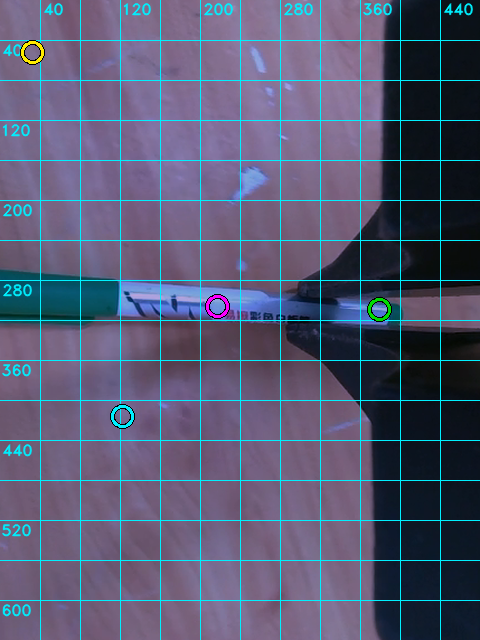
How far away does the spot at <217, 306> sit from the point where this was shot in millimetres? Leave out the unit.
128

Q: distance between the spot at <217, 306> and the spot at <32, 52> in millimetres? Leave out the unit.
89

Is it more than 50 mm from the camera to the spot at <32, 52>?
yes

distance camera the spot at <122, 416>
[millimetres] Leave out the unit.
133

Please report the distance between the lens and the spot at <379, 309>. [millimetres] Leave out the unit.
148

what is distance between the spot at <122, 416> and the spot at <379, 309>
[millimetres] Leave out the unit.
90

